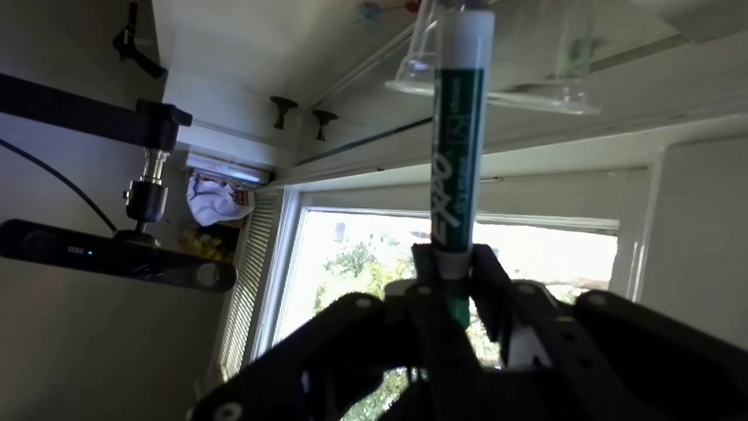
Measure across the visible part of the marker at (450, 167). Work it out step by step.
Real size ≈ 1.6 cm
Edge pixels: (431, 166), (478, 169)
Size in pixels = √((478 - 431)² + (169 - 166)²) = 47 px
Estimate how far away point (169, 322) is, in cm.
202.7
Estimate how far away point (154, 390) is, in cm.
200.6
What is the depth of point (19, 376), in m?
1.806
